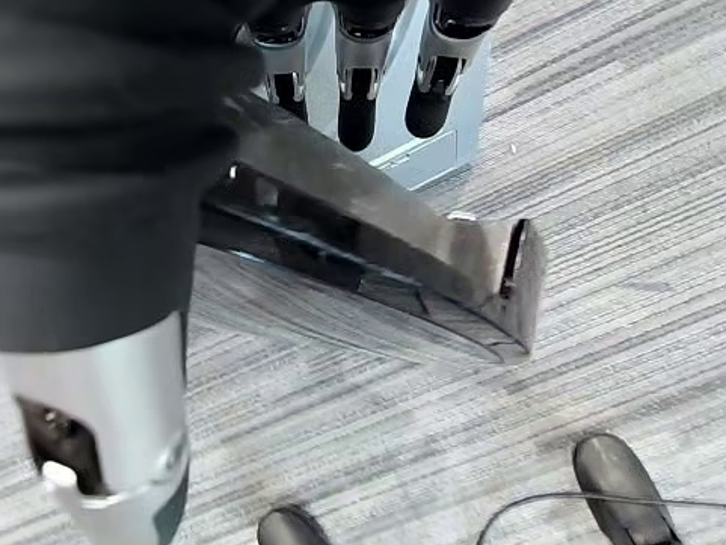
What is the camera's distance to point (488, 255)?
5.81 inches

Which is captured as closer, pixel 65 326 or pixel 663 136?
pixel 65 326

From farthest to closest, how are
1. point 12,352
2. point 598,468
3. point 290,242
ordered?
point 598,468
point 290,242
point 12,352

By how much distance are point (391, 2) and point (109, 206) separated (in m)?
0.071

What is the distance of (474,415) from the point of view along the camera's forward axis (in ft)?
1.867

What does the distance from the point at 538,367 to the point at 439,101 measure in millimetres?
465

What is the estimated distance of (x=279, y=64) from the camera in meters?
0.135

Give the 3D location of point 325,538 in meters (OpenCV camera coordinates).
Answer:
(-0.045, 0.308, 0.558)

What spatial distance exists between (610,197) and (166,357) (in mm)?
619

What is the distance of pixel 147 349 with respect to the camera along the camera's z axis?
69 millimetres

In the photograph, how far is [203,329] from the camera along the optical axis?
62.8cm

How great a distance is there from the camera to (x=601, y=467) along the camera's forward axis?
53.2 cm

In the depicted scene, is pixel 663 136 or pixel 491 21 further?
pixel 663 136

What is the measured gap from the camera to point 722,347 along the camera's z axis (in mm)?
558

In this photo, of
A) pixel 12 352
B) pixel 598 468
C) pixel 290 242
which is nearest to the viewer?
pixel 12 352

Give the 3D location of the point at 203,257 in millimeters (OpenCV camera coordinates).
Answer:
(-34, -3, 98)

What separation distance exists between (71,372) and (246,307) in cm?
6.0

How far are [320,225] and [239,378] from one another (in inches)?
21.33

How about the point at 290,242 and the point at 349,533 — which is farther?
the point at 349,533

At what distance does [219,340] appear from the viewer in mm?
622

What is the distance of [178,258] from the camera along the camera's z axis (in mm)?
69

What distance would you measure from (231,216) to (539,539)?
1.894 feet

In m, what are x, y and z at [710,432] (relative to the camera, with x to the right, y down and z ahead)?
(0.364, 0.169, 0.547)
